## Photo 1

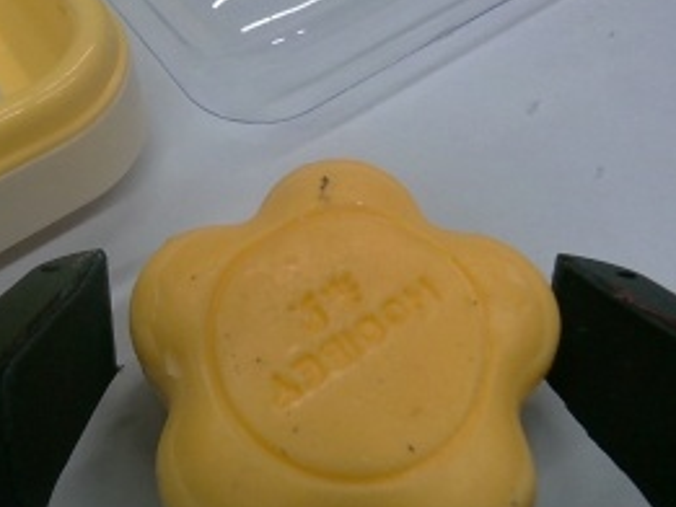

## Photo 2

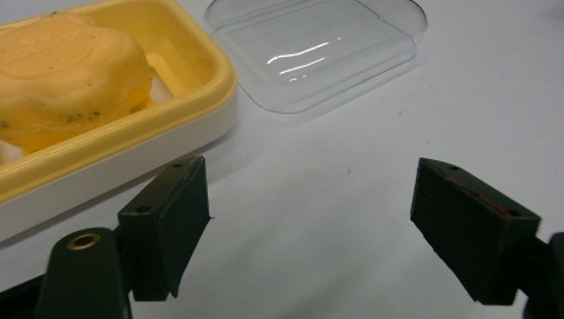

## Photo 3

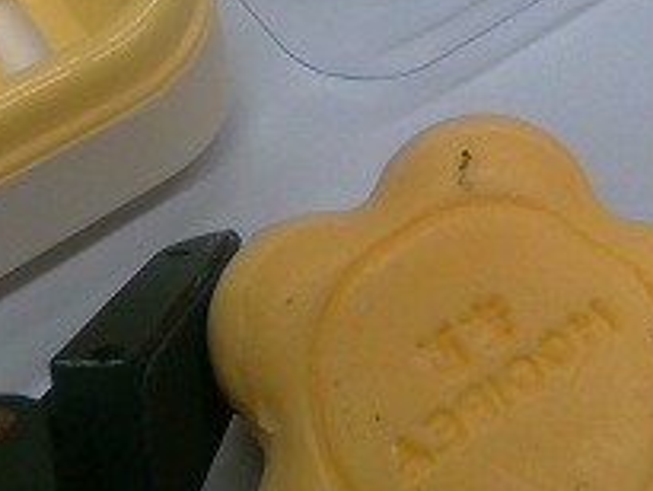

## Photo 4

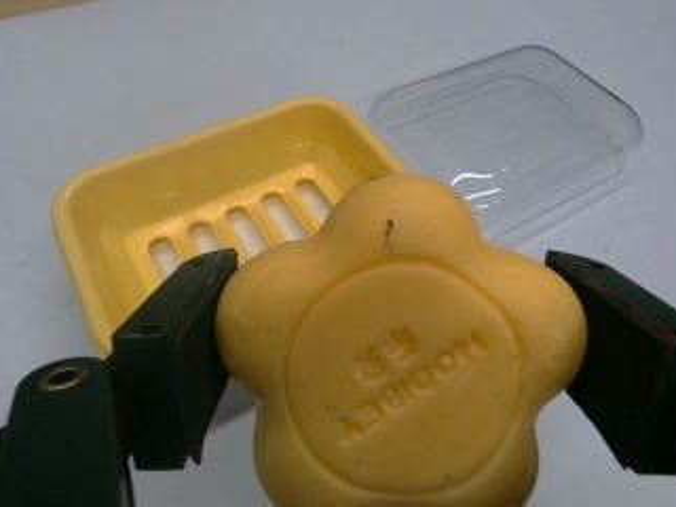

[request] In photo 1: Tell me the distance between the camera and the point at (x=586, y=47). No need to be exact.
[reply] 155 millimetres.
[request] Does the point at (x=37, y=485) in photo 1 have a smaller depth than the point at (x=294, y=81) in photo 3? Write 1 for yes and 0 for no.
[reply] 1
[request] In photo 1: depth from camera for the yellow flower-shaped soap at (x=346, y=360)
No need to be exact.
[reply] 74 millimetres.
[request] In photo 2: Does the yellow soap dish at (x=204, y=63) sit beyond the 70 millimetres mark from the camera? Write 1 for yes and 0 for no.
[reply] 1
